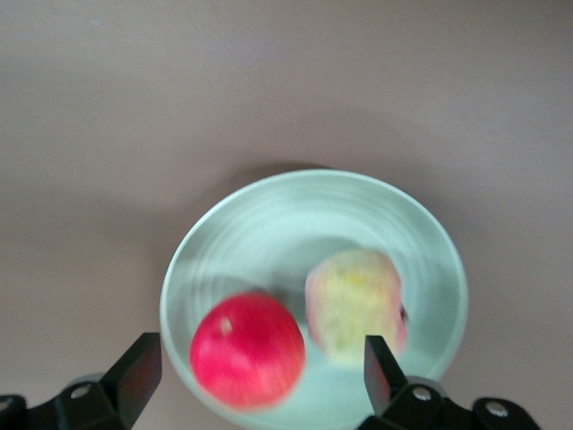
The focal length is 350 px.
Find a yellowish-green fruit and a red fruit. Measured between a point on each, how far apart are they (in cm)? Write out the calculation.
Yellowish-green fruit: pixel (355, 306), depth ≈ 21.9 cm
Red fruit: pixel (247, 351), depth ≈ 21.2 cm
Gap across the image ≈ 7.3 cm
Depth gap = 21.9 − 21.2 = 0.7 cm
Total distance = √(gap across the image² + depth gap²) = √(7.3² + 0.7²) = 7.3 cm
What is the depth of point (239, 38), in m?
0.220
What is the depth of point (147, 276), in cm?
26.7
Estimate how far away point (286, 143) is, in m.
0.240
